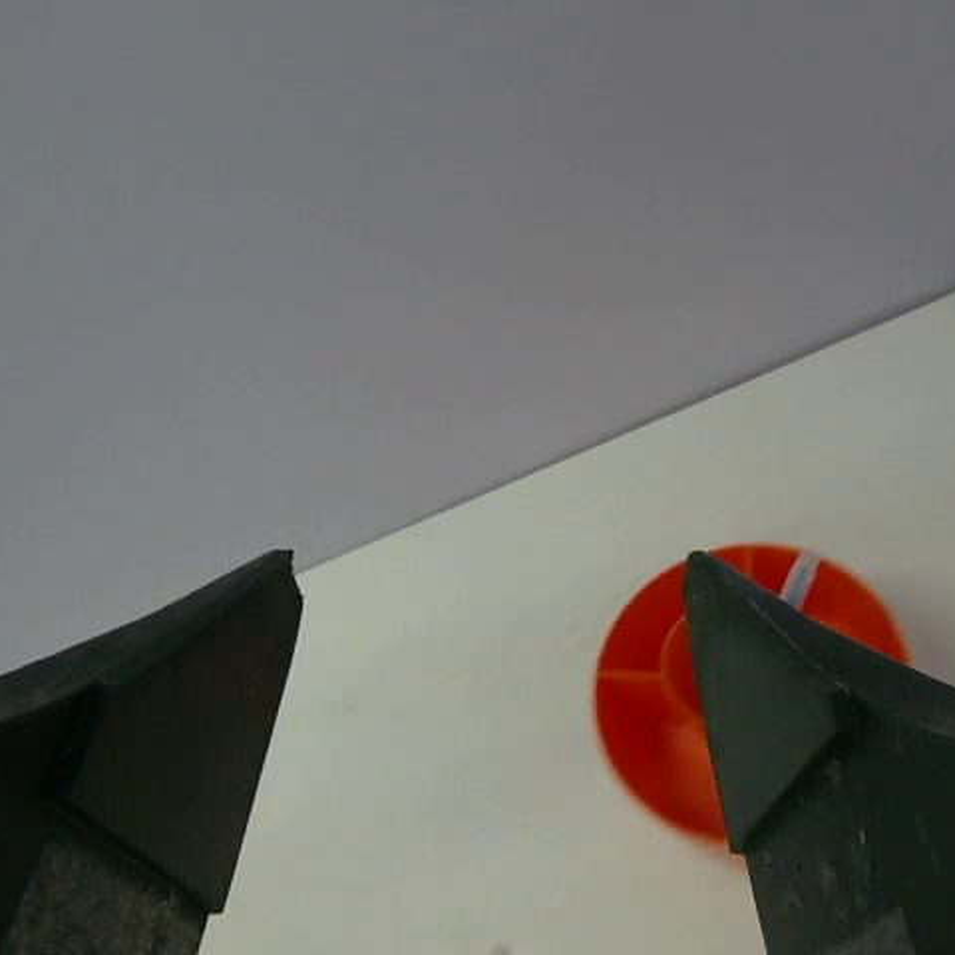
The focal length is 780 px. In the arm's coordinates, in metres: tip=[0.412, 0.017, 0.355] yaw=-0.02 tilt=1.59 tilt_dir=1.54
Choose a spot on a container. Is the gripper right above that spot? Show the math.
Container: at (651, 717)
Going straight down, the gripper lands at: (814, 925)
Gap right in the picture ≈ -0.051 m
Gap up in the picture ≈ 0.091 m
Picture right, in the arm's axes = (cos(yaw), sin(yaw)) = (cos(-0.02), sin(-0.02)) = (1.000, -0.020)
Picture up, in the arm's axes = (-sin(yaw), cos(yaw)) = (0.020, 1.000)
Move = gap right × picture right + gap up × picture up = -0.051 × (1.000, -0.020) + 0.091 × (0.020, 1.000) = (-0.049, 0.092) m
Goal = tip + move = (0.412, 0.017) + (-0.049, 0.092) = (0.363, 0.109) m
Distance to move = √((-0.049)² + 0.092²) = 0.104 m
Lined up (within 0.02 m)? 0.104 ≥ 0.02, so no
